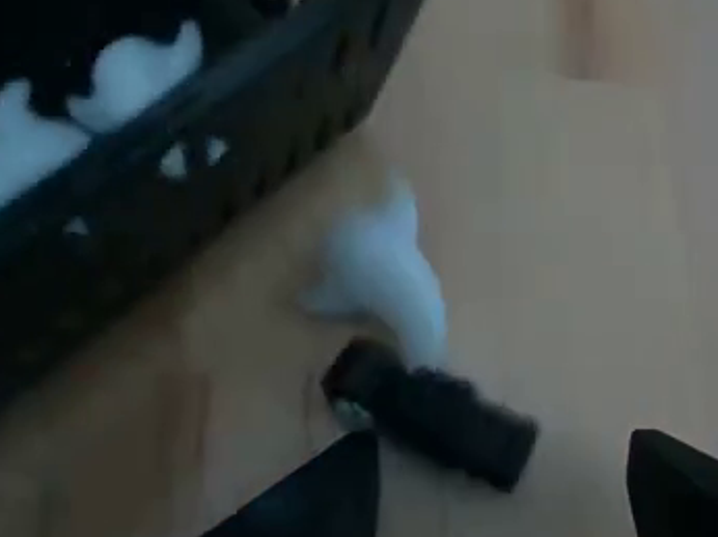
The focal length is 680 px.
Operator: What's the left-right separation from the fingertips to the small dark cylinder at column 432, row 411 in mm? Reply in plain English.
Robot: Around 12 mm left.
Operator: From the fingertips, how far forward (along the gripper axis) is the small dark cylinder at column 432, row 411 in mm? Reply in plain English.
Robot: About 7 mm, forward only.
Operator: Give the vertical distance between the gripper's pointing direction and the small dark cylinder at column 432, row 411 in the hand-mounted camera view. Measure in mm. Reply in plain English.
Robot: Nudge it 4 mm up.
